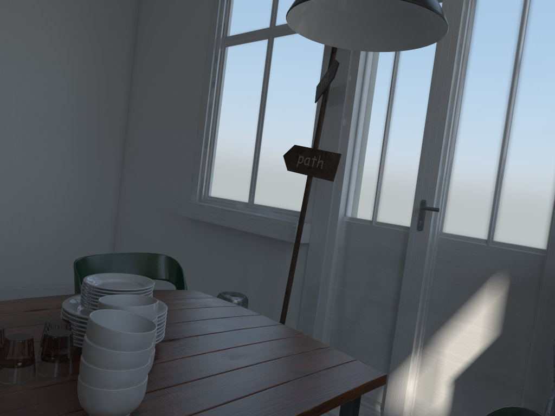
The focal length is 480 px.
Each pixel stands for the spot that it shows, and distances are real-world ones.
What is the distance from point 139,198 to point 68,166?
777mm

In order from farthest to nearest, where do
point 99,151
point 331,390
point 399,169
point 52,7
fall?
point 99,151, point 52,7, point 399,169, point 331,390

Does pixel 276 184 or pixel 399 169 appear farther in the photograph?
pixel 276 184

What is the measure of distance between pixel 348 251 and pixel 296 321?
647 mm

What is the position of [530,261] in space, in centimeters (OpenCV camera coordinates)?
(123, 22, 233)

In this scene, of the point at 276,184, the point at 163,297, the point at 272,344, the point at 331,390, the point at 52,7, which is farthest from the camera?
the point at 52,7

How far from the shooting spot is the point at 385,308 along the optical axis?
290cm

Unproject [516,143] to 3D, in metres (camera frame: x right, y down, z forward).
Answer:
(1.20, -0.37, 2.42)

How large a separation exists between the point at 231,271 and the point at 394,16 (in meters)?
2.38

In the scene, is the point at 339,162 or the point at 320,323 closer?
the point at 339,162

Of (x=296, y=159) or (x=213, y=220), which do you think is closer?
(x=296, y=159)

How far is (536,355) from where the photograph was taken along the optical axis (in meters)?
2.24

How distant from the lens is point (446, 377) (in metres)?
2.60

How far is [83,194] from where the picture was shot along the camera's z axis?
5.08 m

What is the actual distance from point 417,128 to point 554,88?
28.7 inches

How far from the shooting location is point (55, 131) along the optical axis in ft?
15.8

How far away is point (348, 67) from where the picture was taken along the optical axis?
3.11m

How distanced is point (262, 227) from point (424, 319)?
1269mm

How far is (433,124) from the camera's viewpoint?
8.74 feet

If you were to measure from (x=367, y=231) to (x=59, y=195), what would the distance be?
3.39 metres

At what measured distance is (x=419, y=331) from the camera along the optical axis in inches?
106

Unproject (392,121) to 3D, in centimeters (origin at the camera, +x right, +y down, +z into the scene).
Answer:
(70, -58, 294)

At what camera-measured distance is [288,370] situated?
1391mm
